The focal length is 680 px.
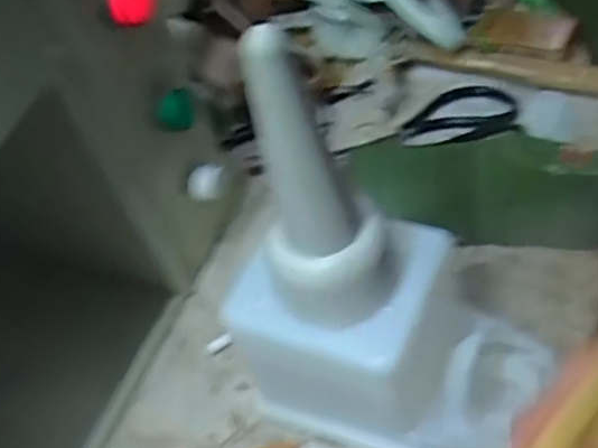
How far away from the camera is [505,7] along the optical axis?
0.68m

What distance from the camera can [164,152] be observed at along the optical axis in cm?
46.2

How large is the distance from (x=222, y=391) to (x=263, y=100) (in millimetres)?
252

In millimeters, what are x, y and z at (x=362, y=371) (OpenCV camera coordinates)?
(35, 82, 370)

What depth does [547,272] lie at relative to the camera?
1.570 ft

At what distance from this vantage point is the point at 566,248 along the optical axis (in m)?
0.48

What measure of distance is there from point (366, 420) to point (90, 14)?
282 millimetres

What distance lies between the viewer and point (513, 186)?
1.557 feet

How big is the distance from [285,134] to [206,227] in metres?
0.23

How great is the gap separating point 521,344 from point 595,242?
11.3 cm

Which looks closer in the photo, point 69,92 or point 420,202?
point 69,92

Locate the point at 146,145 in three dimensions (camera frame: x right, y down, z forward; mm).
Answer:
(-97, -50, 451)

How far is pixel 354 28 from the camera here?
2.107 feet

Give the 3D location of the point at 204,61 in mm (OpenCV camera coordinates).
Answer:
(-88, -153, 667)

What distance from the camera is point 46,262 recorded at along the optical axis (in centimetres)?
50.1

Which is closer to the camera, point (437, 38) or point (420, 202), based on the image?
point (420, 202)

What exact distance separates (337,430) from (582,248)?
222mm

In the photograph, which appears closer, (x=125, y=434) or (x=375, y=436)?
(x=375, y=436)

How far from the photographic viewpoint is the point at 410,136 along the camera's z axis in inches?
23.06

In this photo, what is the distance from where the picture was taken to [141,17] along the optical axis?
1.342 ft

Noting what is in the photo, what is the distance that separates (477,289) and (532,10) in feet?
1.10

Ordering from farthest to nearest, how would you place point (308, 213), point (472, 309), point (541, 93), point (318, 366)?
point (541, 93) > point (472, 309) > point (318, 366) > point (308, 213)

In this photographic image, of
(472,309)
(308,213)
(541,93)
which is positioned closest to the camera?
(308,213)
